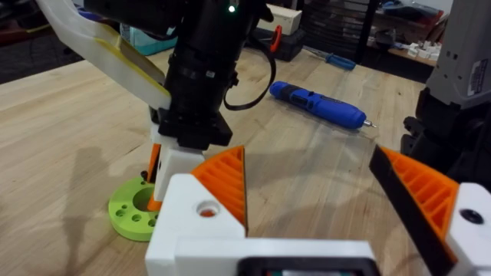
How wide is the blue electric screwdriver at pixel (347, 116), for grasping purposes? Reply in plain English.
Approximately 0.045 metres.
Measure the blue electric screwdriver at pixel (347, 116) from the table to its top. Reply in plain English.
It's 0.040 metres tall.
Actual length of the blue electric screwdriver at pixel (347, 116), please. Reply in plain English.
Looks like 0.237 metres.
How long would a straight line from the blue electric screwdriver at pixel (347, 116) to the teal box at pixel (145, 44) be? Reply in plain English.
roughly 0.534 metres
